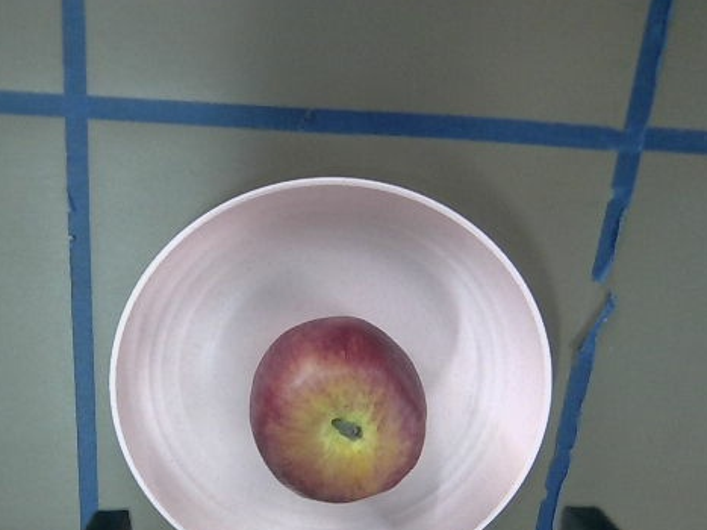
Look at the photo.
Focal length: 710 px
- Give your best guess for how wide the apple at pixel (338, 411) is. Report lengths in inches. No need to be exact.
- around 3 inches
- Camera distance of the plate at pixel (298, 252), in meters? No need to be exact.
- around 0.32 meters
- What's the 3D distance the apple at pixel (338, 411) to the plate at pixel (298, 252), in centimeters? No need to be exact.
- around 8 centimeters
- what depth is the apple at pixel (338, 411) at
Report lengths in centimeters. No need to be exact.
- around 27 centimeters
